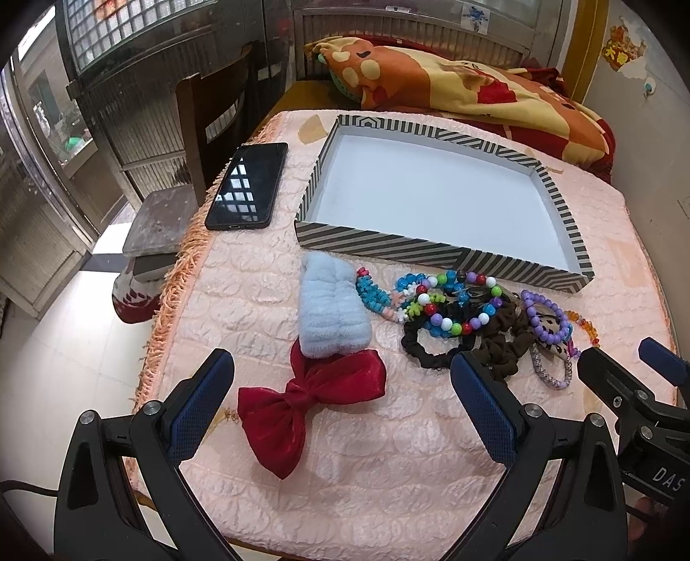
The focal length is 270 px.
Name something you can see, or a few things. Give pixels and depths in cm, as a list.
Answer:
- black phone (248, 186): 28.9 cm
- red bow (311, 399): 16.7 cm

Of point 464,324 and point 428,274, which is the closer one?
point 464,324

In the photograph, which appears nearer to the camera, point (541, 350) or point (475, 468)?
point (475, 468)

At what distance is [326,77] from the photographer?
0.575 metres

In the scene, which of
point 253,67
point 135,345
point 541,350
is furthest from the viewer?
point 135,345

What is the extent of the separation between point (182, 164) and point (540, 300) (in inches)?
44.14

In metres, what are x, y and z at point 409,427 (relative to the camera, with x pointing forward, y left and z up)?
(0.171, -0.050, -0.107)

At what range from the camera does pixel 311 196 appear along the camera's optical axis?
259 mm

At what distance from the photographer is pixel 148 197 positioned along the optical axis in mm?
695

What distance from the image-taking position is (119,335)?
983 mm

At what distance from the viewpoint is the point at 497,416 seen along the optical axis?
6.9 centimetres

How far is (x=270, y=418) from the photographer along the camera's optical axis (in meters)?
0.157

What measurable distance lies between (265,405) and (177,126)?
3.128 ft

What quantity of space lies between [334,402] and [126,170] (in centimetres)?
124.2

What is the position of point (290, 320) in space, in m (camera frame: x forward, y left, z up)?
(0.216, 0.043, -0.031)

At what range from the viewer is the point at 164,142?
28.26 inches

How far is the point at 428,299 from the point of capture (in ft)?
0.652

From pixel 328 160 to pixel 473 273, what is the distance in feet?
0.720
